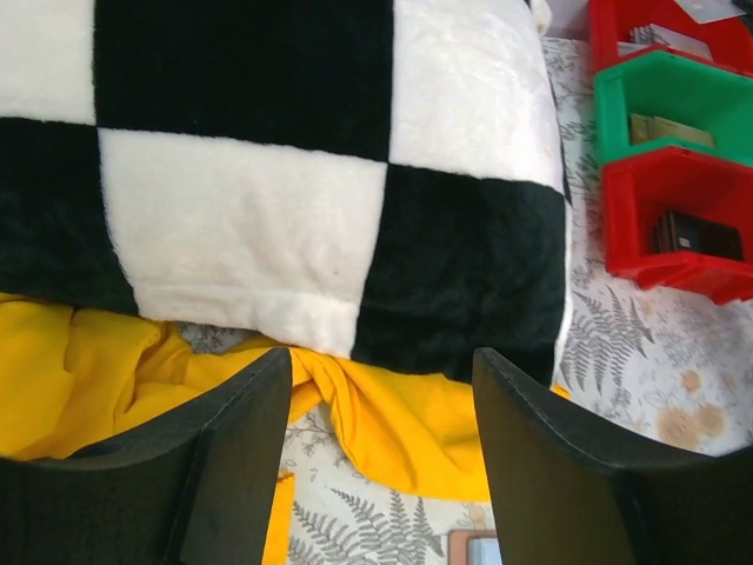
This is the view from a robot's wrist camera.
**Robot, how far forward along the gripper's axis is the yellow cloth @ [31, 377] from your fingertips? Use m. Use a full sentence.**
The forward offset of the yellow cloth @ [31, 377] from the gripper's fingertips along the approach axis is 0.059 m.

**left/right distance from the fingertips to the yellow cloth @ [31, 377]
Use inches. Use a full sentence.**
The off-center distance of the yellow cloth @ [31, 377] from the gripper centerline is 7.8 in to the left.

